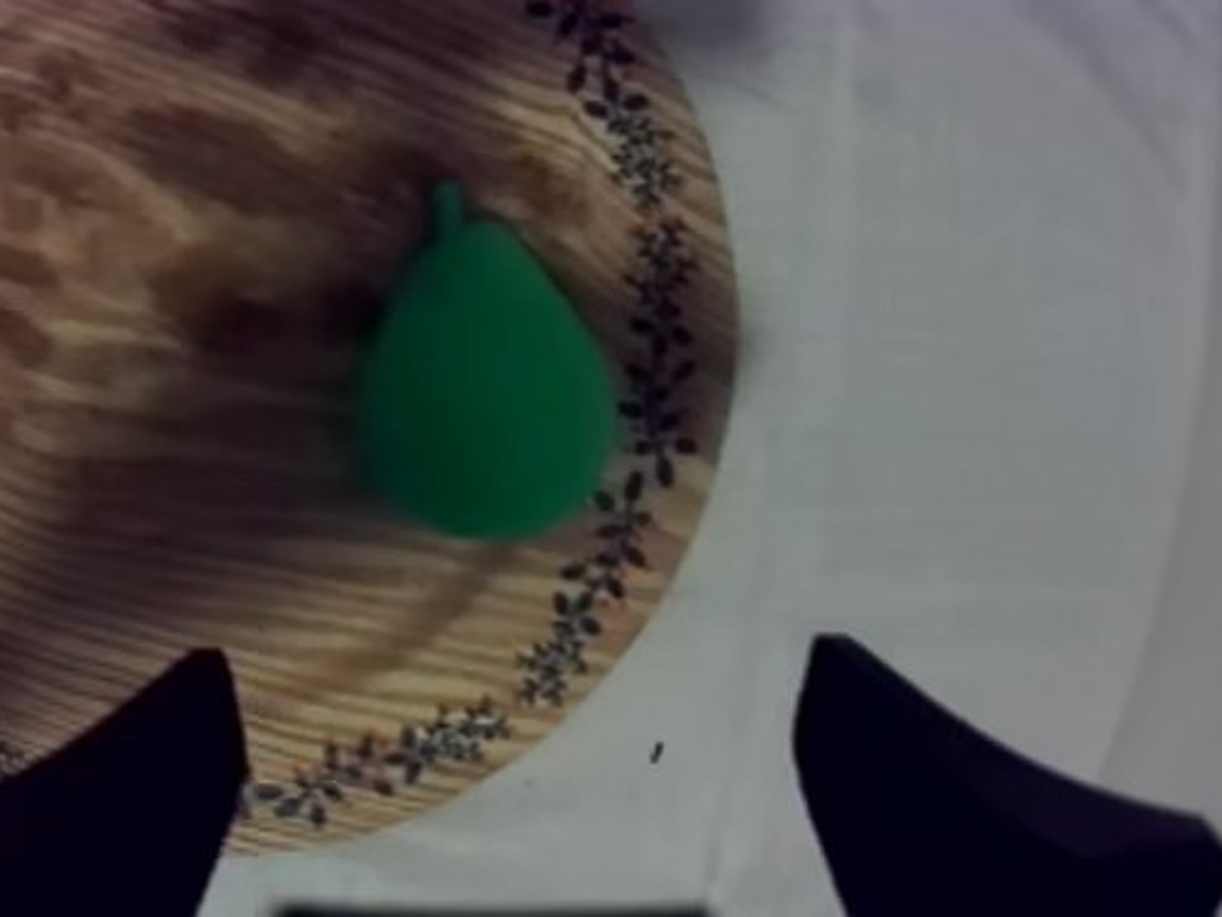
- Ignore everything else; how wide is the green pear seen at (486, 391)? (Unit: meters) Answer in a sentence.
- The real-world width of the green pear seen at (486, 391) is close to 0.060m.
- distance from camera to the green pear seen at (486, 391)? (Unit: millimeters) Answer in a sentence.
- The range from the camera to the green pear seen at (486, 391) is 208mm.
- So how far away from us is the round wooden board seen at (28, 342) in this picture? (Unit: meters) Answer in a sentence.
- From the lens, the round wooden board seen at (28, 342) is about 0.225m away.
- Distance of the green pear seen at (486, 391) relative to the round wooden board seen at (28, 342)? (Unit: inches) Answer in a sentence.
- The distance separating the round wooden board seen at (28, 342) and the green pear seen at (486, 391) is roughly 5.1in.
